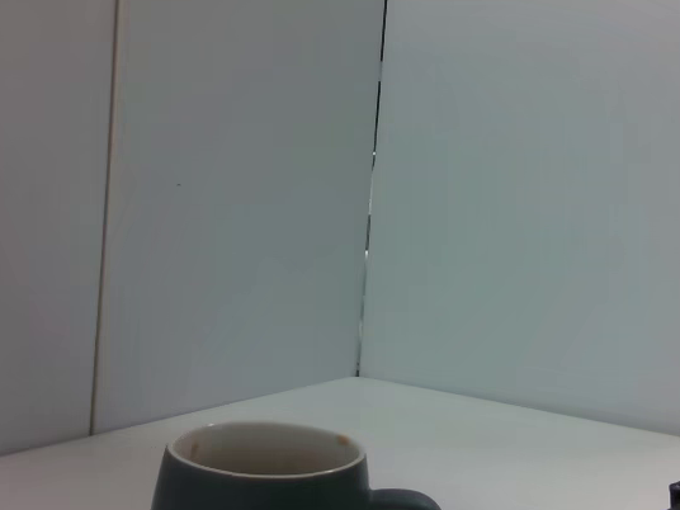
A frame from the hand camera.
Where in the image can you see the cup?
(267, 497)

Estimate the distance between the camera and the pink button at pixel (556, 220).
Not visible.

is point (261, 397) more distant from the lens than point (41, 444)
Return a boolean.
True

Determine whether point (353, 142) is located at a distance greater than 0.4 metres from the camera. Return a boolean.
True

